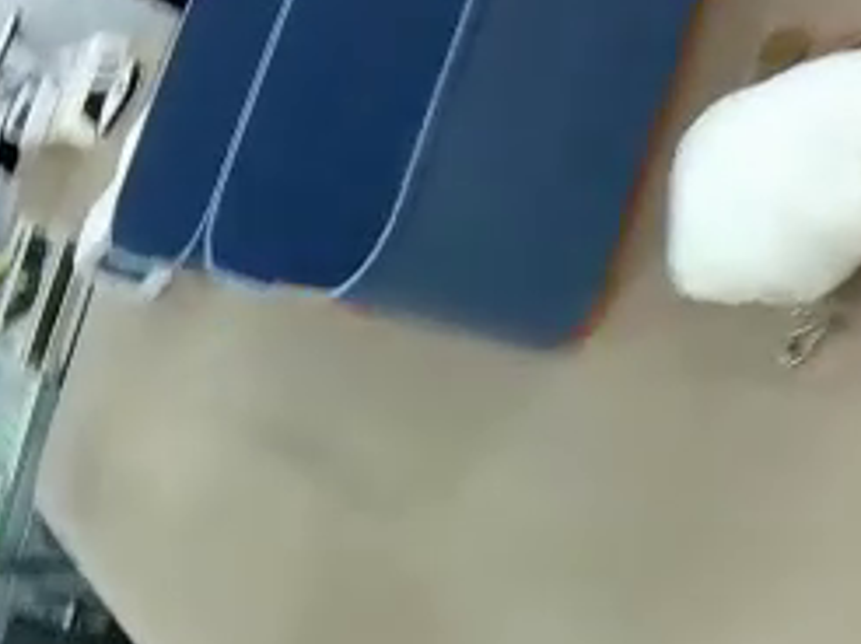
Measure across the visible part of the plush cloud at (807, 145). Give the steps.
Real size: about 8.1 cm
Endpoints: (747, 305), (844, 50)
Size in pixels = sqrt((844 - 747)^2 + (305 - 50)^2) = 273 px
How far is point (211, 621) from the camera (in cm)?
71.1
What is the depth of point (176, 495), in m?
0.822
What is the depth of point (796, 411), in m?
0.379
